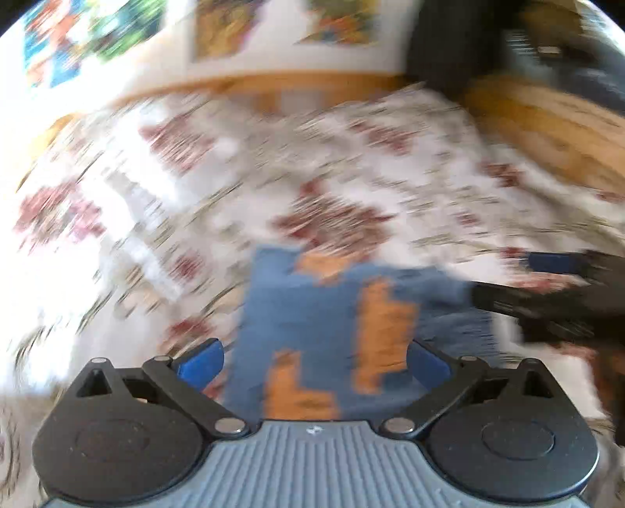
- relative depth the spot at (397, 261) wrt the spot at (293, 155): -150 millimeters
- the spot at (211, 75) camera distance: 605 millimeters
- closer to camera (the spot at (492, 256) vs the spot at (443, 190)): the spot at (492, 256)
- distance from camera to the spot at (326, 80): 658 millimeters
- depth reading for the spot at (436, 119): 528 millimeters
